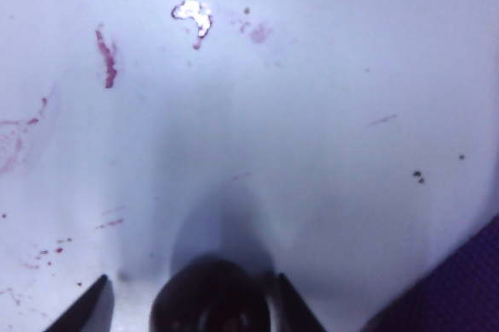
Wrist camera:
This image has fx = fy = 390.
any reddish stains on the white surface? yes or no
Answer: Yes, several reddish stains.
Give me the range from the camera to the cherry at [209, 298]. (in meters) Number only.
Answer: 0.089
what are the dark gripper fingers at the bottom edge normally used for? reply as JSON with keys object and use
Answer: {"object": "gripper fingers", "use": "grasping and holding items"}
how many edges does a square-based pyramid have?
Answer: Eight edges.
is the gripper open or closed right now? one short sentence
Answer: The gripper is open, with its fingers apart.
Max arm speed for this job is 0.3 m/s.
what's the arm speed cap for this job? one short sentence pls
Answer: The arm speed cap is 0.3 m/s.
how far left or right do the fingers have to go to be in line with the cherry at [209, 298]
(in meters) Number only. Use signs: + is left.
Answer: -0.004
